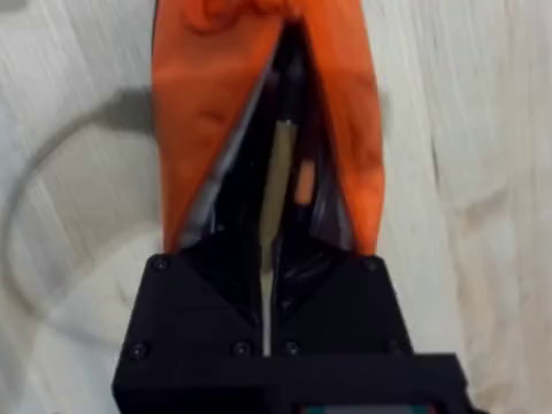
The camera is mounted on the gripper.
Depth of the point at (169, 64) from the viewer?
176 millimeters

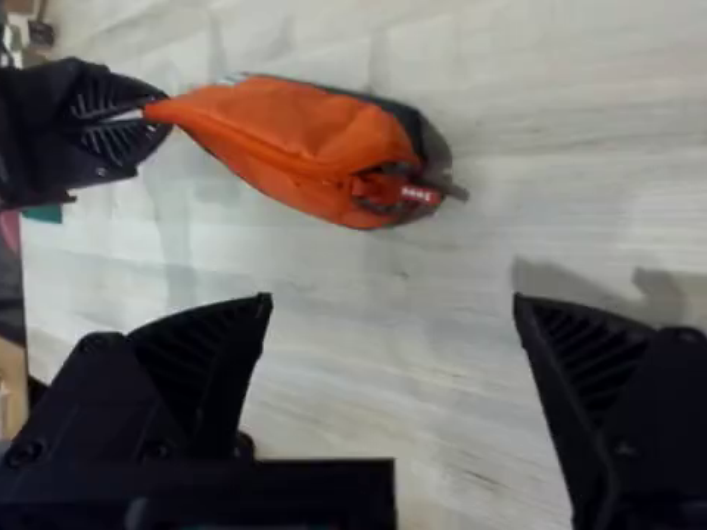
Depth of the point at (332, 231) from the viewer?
415 millimeters

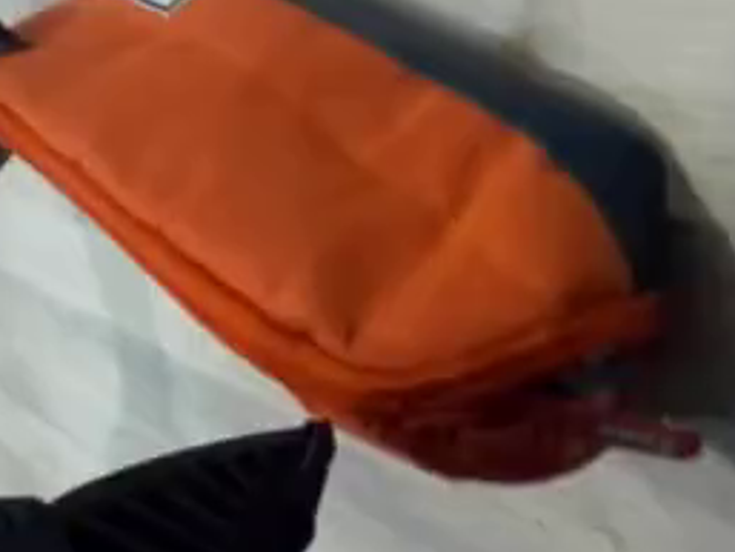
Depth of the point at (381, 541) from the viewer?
378 millimeters

